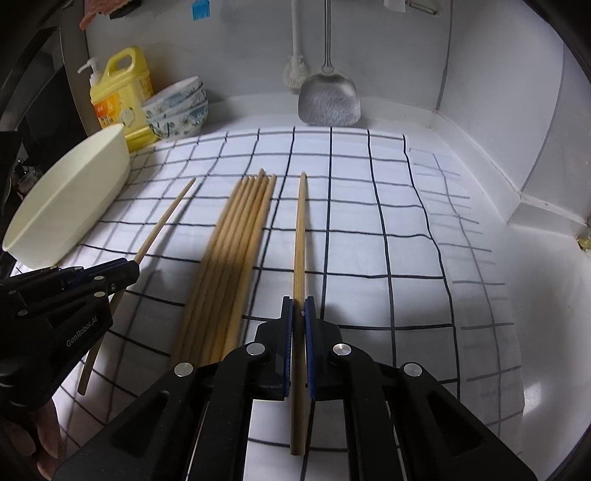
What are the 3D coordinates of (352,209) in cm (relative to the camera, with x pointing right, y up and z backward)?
(5.0, 3.8, -19.8)

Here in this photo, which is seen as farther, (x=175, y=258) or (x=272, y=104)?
(x=272, y=104)

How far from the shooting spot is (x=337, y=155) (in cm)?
24.7

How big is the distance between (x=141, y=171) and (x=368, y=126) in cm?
37.4

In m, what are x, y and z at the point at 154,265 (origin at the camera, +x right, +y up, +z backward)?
(-0.123, -0.012, -0.169)

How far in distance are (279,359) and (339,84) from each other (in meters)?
0.344

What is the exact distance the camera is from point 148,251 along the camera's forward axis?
0.589 ft

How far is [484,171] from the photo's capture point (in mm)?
221

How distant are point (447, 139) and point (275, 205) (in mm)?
343

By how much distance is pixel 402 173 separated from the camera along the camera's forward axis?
229 millimetres

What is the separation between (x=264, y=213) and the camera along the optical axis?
19.7cm

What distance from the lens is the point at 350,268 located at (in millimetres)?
162

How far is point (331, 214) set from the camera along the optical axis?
19.5 cm

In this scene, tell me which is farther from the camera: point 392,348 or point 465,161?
point 465,161

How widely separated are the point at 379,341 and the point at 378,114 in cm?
39.8

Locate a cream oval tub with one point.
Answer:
(74, 200)

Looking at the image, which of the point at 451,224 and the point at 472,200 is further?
the point at 472,200

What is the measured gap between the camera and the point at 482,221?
191 millimetres

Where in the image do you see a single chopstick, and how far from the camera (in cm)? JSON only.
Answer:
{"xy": [165, 217], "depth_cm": 19.5}
